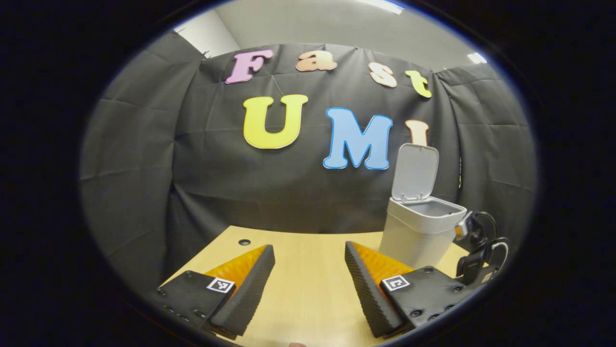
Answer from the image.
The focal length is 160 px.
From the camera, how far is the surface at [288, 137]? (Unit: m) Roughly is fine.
~0.60 metres
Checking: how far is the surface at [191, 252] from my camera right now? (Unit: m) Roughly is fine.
~0.66 metres
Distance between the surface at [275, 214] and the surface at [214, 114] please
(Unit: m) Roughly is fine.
~0.61 metres
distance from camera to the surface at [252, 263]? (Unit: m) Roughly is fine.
~0.09 metres
